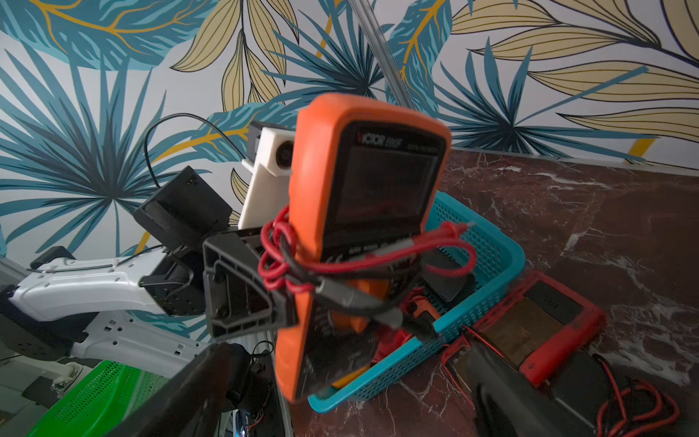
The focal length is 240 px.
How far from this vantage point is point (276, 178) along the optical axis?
19.9 cm

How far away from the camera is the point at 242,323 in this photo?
0.489ft

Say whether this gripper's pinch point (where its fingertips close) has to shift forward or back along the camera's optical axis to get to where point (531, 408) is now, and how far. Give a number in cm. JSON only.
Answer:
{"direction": "back", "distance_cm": 3.2}

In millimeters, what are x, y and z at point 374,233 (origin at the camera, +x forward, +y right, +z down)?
(121, 15, 9)

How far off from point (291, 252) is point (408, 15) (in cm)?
69.1

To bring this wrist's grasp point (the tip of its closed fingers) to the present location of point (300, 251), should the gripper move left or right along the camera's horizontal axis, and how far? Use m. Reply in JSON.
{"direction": "left", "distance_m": 0.020}

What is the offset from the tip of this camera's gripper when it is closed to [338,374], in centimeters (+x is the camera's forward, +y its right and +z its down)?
(5.5, -0.4, 4.0)

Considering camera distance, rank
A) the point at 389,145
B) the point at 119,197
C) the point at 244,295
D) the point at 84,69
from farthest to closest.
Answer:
the point at 119,197 > the point at 84,69 > the point at 244,295 > the point at 389,145

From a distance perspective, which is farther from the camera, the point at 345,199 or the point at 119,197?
the point at 119,197

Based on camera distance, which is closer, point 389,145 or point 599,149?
point 389,145

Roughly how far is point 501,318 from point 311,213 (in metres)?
0.35

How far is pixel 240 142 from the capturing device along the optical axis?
64.6cm

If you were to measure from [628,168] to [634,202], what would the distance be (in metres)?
0.08

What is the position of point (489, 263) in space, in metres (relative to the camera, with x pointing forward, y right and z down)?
(0.390, 0.233, 0.071)

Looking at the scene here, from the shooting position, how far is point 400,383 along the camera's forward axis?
395mm

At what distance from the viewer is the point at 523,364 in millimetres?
293

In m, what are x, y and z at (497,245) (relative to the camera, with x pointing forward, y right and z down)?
(0.347, 0.218, 0.040)

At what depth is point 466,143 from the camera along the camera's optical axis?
715 millimetres

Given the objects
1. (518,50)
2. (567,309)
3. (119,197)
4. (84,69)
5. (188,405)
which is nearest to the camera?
(188,405)

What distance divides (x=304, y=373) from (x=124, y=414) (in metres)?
0.74

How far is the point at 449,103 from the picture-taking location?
67.0 cm

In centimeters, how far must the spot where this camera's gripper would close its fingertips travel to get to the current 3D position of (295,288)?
3.5

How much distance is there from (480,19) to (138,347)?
80.1 cm

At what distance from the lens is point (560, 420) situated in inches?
2.37

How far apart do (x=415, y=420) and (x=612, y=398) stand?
0.22 meters

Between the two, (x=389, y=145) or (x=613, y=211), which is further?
(x=613, y=211)

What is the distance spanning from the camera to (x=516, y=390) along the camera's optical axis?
0.228ft
